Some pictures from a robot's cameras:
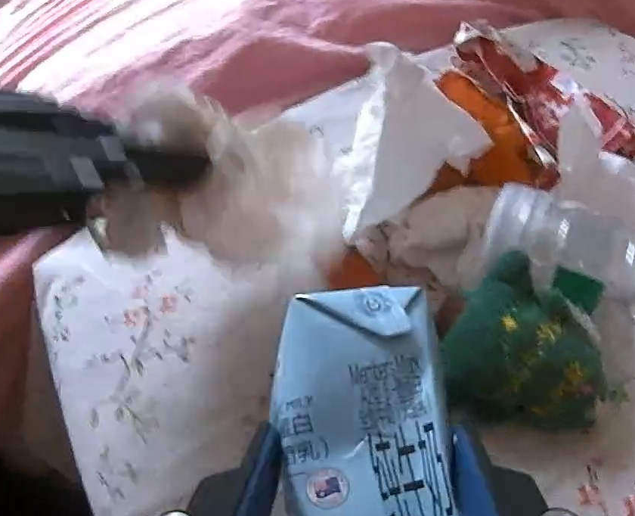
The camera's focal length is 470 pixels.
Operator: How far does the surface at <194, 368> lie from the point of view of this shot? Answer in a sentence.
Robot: Seen from the camera, the surface at <194, 368> lies at a depth of 7.4 inches.
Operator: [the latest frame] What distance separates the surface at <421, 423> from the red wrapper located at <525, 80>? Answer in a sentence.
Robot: As the crow flies, the surface at <421, 423> to the red wrapper located at <525, 80> is 8.5 inches.
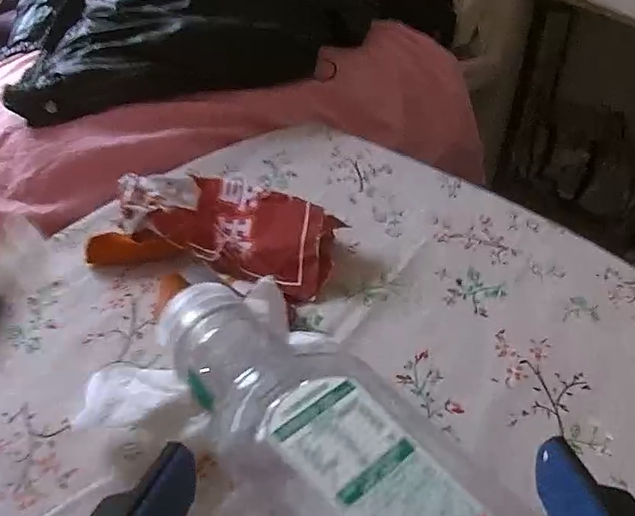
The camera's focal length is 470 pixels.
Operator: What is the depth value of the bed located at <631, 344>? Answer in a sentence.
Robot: Relative to the camera, the bed located at <631, 344> sits at a depth of 8.8 inches.
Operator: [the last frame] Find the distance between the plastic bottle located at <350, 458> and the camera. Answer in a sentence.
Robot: From where the picture was taken, the plastic bottle located at <350, 458> is about 4.6 inches away.
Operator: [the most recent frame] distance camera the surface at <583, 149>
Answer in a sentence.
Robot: The surface at <583, 149> sits 43.4 inches from the camera.
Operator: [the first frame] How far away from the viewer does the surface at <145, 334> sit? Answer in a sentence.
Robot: In camera coordinates, the surface at <145, 334> has a depth of 8.0 inches.
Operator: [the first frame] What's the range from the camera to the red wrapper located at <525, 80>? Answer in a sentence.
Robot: The camera depth at the red wrapper located at <525, 80> is 9.3 inches.
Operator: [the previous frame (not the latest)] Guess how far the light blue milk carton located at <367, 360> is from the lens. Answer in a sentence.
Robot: Relative to the camera, the light blue milk carton located at <367, 360> sits at a depth of 4.6 inches.
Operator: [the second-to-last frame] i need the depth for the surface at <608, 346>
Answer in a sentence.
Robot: The estimated depth of the surface at <608, 346> from the camera is 6.3 inches.
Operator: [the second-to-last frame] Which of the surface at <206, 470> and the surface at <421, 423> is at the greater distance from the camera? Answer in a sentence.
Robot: When the surface at <206, 470> and the surface at <421, 423> are compared by camera distance, the farther is the surface at <206, 470>.
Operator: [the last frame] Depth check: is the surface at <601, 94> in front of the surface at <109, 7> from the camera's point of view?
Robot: no
